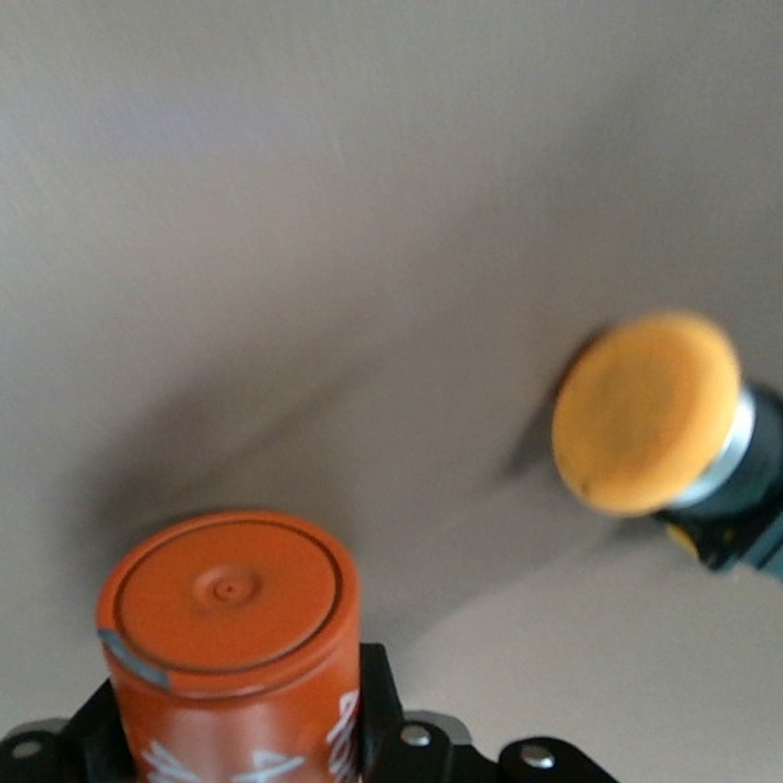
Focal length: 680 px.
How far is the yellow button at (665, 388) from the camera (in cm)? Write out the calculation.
Actual size ≈ 4.1 cm
Opposite edges: (568, 486), (723, 331)
Size in pixels = √((723 − 568)² + (486 − 331)²) = 219 px
Depth = focal length × actual size / size in pixels = 680 × 4.1 / 219 = 12.7 cm
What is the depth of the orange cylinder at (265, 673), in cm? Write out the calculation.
Actual size ≈ 4.1 cm
Opposite edges: (110, 673), (357, 673)
Size in pixels = 357 − 110 = 247 px
Depth = focal length × actual size / size in pixels = 680 × 4.1 / 247 = 11.3 cm
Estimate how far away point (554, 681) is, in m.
0.183
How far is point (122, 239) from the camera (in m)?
0.120
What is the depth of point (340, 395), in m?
0.139
